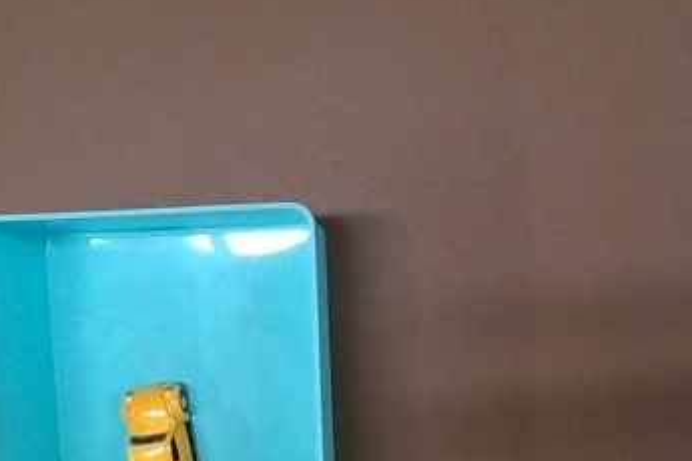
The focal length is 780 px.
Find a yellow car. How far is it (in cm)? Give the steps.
Position in the image: (155, 409)
Endpoints: (129, 457), (190, 446)
Size in the image = sqrt((190 - 129)^2 + (457 - 446)^2) = 62 px
Real size: about 4.5 cm
Depth = focal length * real size / size in the image = 780 * 4.5 / 62 = 56.6 cm
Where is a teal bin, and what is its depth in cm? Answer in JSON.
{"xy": [87, 305], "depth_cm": 61.1}
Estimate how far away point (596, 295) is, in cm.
57.3
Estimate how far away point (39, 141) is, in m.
0.60
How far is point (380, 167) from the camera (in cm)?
57.8
